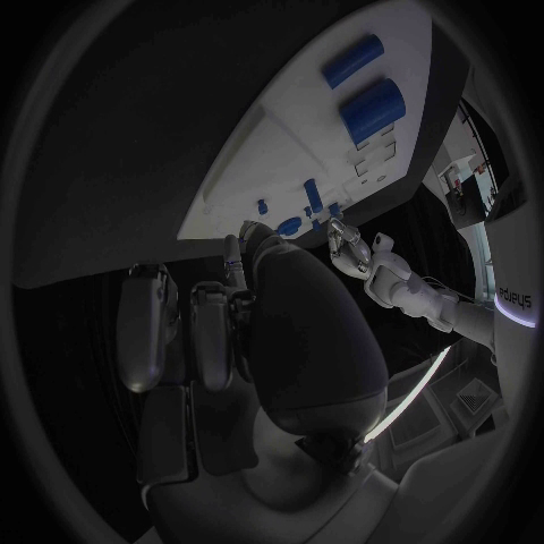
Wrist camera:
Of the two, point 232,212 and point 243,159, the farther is point 232,212.
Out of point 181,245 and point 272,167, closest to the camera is point 272,167.
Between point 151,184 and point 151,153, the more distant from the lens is point 151,184.
